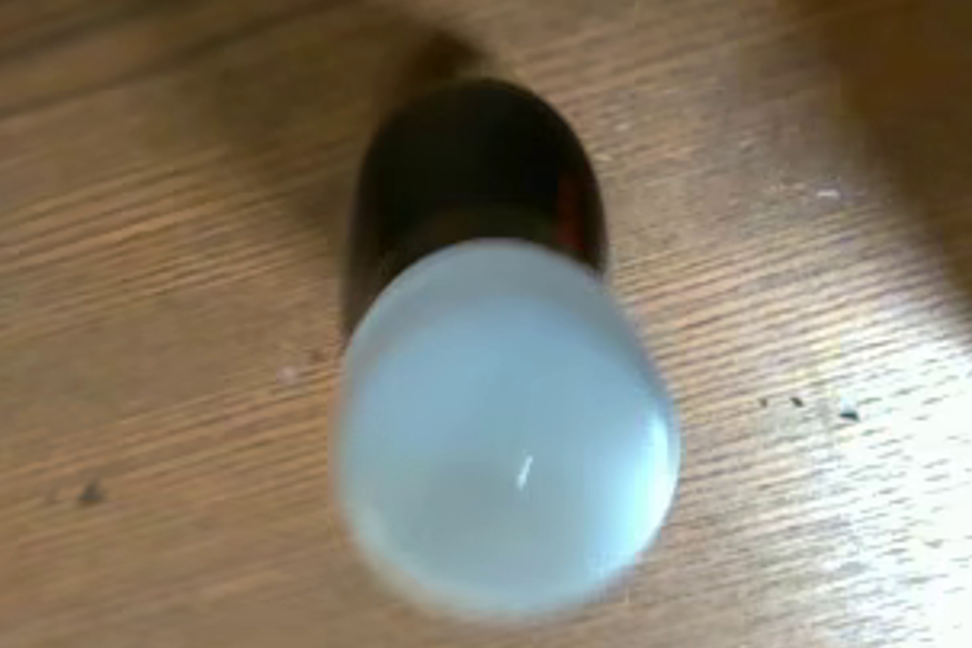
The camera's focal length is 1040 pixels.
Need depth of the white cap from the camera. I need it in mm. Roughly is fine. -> 85mm
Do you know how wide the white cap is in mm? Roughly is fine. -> 28mm
